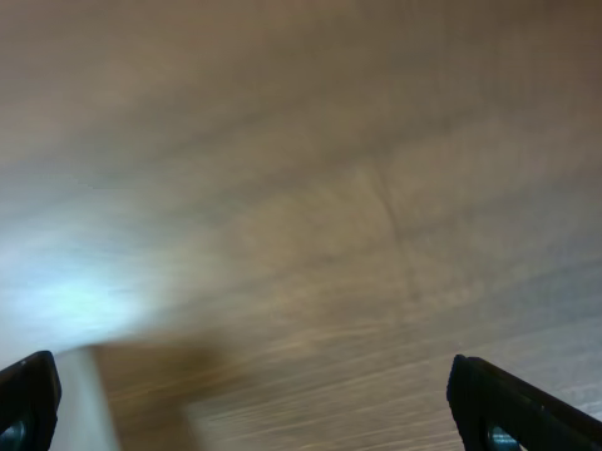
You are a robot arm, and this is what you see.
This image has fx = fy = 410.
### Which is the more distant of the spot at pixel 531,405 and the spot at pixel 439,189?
The spot at pixel 439,189

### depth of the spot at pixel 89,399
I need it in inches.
About 10.6 inches

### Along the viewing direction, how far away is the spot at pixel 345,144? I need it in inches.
About 10.2 inches

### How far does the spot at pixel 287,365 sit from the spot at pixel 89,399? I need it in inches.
About 5.6 inches

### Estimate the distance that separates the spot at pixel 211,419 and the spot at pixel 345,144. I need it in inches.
About 7.8 inches

